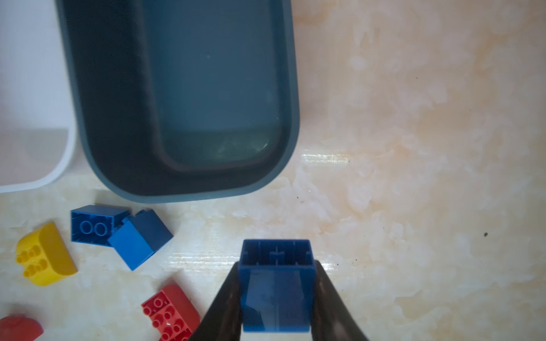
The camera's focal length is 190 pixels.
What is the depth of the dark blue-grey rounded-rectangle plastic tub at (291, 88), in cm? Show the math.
True size ≈ 16.2 cm
Edges: (73, 104), (297, 88)
Apparent size = √((297 - 73)² + (104 - 88)²) = 225 px
Depth = focal length × true size / apparent size = 190 × 16.2 / 225 = 13.7 cm
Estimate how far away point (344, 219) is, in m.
0.20
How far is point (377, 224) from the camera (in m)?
0.20
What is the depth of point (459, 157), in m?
0.19
